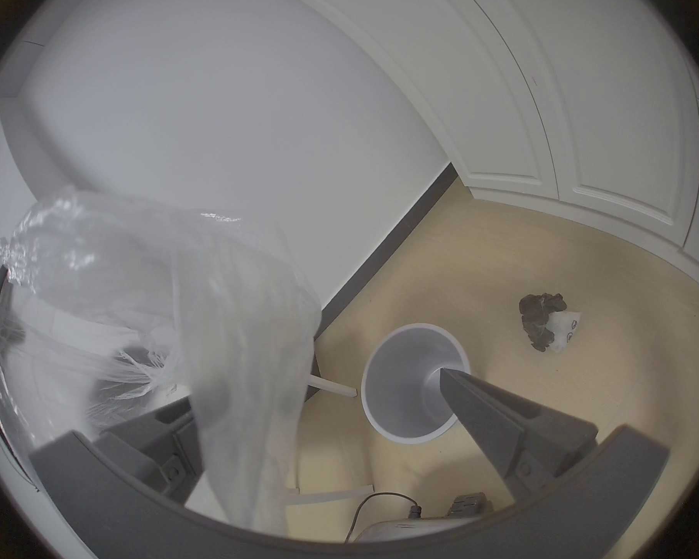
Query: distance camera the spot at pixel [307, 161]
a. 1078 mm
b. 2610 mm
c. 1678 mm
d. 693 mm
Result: d. 693 mm
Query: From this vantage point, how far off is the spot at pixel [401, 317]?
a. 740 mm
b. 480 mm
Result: a. 740 mm
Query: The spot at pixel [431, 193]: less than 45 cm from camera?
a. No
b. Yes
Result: a. No
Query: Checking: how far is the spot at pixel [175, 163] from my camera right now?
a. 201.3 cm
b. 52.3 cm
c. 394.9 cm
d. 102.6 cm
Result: b. 52.3 cm
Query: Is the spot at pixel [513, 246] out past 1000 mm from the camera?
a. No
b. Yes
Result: a. No
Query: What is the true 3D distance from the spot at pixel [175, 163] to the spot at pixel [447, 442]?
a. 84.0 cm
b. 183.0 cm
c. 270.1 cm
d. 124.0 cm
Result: d. 124.0 cm
